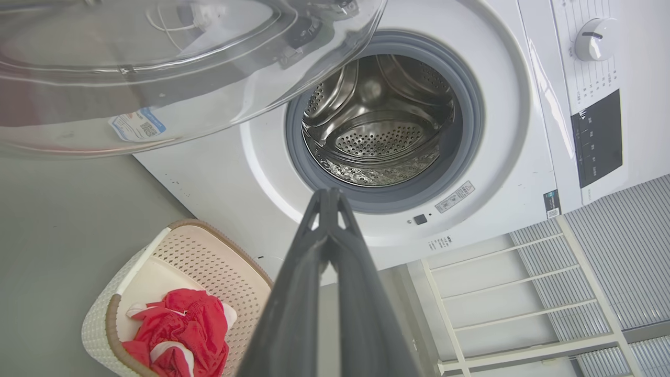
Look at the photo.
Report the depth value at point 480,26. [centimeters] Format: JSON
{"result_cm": 35.6}
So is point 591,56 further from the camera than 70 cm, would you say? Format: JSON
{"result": false}
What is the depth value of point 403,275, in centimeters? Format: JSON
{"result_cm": 185.8}
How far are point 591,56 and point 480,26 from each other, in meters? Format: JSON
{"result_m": 0.166}
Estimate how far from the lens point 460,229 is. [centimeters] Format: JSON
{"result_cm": 52.1}
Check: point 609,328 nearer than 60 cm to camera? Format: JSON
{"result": false}
